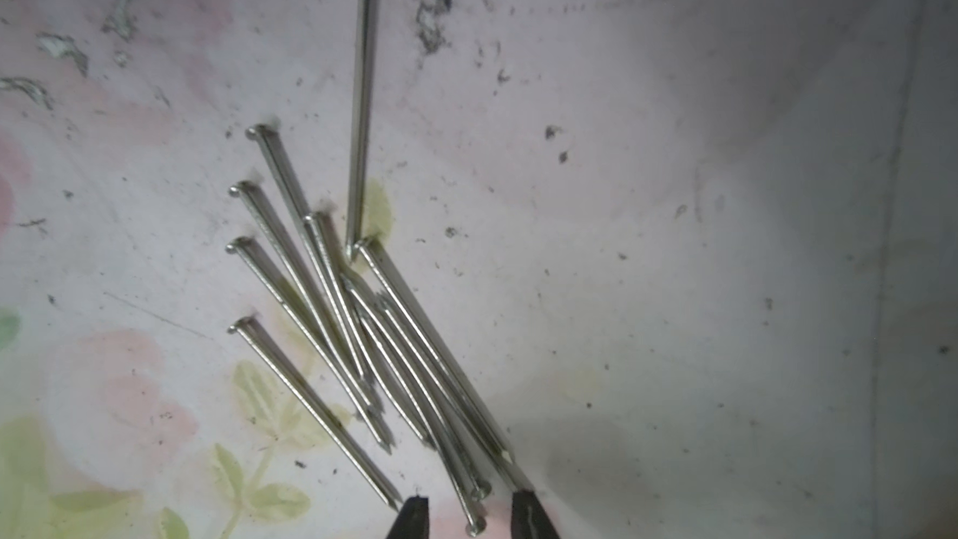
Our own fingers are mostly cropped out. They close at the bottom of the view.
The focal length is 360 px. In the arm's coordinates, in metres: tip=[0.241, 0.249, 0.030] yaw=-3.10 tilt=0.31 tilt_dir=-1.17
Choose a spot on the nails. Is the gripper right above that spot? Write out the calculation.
Nails: at (350, 335)
Going straight down, the gripper lands at: (475, 470)
Gap right in the picture ≈ -0.038 m
Gap up in the picture ≈ 0.040 m
Picture right, in the arm's axes = (cos(yaw), sin(yaw)) = (cos(-3.10), sin(-3.10)) = (-0.999, -0.042)
Picture up, in the arm's axes = (-sin(yaw), cos(yaw)) = (0.042, -0.999)
Move = gap right * picture right + gap up * picture up = -0.038 * (-0.999, -0.042) + 0.040 * (0.042, -0.999) = (0.040, -0.038) m
Target = tip + move = (0.241, 0.249) + (0.040, -0.038) = (0.281, 0.211) m
Distance to move = sqrt(0.040^2 + (-0.038)^2) = 0.055 m
Lined up (within 0.02 m)? 0.055 >= 0.02, so no
